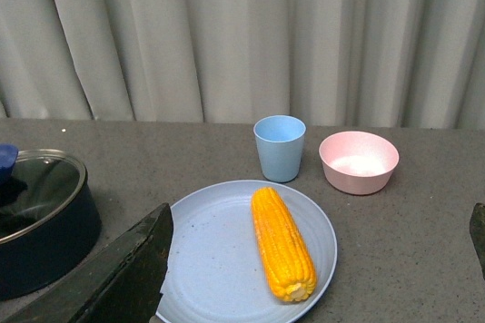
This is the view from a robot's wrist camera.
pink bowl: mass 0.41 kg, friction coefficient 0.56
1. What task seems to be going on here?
A gripper seems to be getting ready to handle the items on the table, though no action is clearly under way.
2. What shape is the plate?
Round and flat
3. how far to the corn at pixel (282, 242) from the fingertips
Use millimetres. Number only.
307
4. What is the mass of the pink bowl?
0.41 kg
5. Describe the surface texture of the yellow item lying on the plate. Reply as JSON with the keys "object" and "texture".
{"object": "corn", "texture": "bumpy rows of kernels"}
